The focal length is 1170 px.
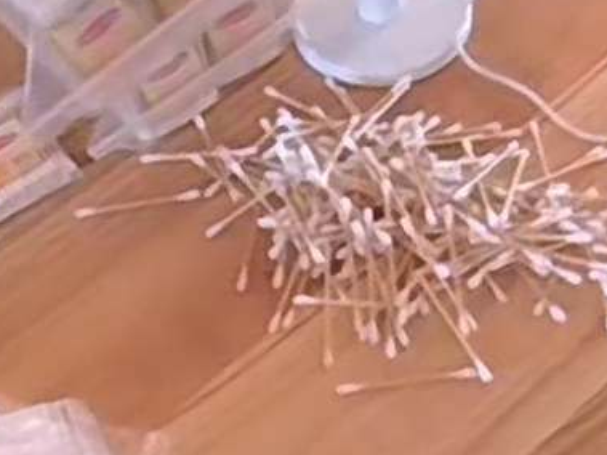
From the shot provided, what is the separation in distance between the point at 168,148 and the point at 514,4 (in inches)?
9.99

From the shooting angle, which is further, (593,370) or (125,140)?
(125,140)

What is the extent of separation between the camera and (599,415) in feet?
1.953

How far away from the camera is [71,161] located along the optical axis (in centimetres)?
70.3

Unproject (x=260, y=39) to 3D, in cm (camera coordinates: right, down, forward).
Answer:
(-2.7, -12.0, 74.8)

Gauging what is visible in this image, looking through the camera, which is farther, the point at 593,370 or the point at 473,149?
the point at 473,149

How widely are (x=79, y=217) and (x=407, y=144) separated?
0.649ft

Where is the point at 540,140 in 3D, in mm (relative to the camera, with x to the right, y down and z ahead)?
(141, -52, 691)

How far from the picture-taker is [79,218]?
69.7 centimetres

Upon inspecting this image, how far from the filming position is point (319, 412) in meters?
0.599

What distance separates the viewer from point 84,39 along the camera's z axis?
61.0 centimetres

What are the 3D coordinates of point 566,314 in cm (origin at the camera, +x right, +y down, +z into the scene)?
(14.0, 4.6, 62.1)

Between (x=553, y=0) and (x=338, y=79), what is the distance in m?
0.161

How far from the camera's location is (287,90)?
2.403ft

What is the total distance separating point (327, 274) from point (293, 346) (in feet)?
0.150

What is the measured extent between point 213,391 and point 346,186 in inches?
5.28

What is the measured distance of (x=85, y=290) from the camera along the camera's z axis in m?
0.675

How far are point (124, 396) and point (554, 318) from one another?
0.759ft

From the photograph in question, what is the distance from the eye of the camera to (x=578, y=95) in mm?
756

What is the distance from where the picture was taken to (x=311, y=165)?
2.134ft
